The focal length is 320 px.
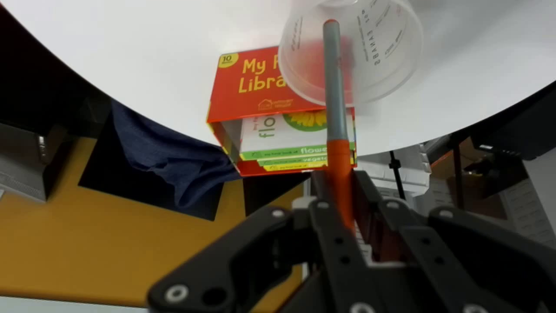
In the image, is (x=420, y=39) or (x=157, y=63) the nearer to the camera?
(x=420, y=39)

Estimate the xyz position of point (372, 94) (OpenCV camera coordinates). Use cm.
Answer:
(6.9, -4.8, 24.2)

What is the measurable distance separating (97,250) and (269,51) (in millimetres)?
1377

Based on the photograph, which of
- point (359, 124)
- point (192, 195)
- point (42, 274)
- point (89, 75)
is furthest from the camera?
point (42, 274)

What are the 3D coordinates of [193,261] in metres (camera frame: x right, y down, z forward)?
(-0.026, 0.031, 0.095)

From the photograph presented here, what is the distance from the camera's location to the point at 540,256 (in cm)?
9.7

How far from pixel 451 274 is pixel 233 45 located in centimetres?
31.0

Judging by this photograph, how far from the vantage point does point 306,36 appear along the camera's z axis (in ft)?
0.853

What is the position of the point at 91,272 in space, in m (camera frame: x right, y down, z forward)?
(-0.776, 0.471, 1.309)

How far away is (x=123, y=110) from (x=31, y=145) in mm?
734

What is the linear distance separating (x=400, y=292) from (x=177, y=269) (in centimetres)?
6.2

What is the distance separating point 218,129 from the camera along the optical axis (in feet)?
1.031

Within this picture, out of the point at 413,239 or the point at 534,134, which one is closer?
the point at 413,239

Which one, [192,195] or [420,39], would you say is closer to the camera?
[420,39]

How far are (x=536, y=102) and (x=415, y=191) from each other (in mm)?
542

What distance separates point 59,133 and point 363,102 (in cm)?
121.8

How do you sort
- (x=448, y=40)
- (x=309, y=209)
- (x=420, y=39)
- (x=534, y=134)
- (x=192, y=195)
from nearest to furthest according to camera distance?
1. (x=309, y=209)
2. (x=420, y=39)
3. (x=448, y=40)
4. (x=192, y=195)
5. (x=534, y=134)

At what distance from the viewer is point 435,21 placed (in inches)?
12.16

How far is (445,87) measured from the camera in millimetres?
384

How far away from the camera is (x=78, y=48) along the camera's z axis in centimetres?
34.7

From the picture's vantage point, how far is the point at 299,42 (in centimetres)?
24.8

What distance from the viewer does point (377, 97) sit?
239mm

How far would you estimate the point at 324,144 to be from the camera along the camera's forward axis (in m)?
0.298
